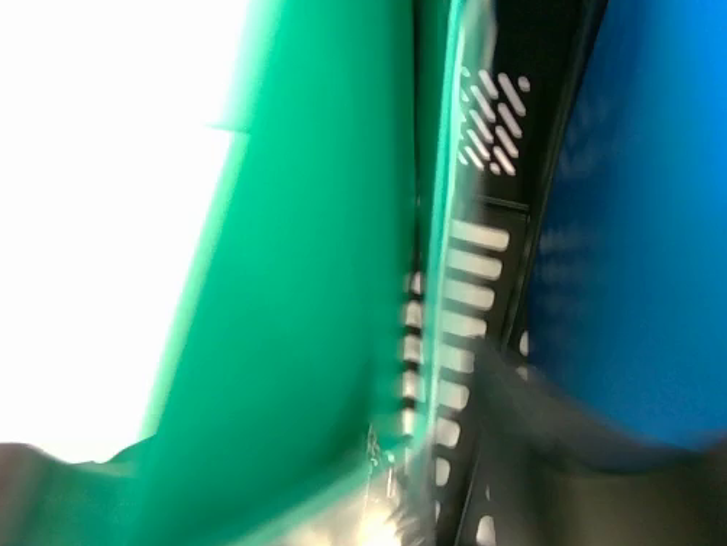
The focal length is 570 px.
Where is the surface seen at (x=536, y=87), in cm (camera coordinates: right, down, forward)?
(9.0, -9.6, 28.7)

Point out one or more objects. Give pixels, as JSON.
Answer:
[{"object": "green folder", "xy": [323, 273]}]

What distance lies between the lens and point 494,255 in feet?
1.228

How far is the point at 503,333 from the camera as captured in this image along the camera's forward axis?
0.355m

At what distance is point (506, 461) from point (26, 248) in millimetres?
459

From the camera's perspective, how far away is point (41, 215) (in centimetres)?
46.3

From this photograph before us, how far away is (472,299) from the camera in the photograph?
14.49 inches

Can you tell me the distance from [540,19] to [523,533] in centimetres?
23.9

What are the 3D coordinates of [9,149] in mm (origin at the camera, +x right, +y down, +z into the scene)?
(-298, -104, 496)

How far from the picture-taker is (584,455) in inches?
2.76

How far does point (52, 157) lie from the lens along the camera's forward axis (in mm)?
487

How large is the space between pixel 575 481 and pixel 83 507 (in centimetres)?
4.3

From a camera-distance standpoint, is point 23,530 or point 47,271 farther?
point 47,271

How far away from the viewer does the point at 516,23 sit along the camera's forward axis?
261 mm

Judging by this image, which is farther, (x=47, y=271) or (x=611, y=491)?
(x=47, y=271)

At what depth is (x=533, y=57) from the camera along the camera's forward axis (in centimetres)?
27.3
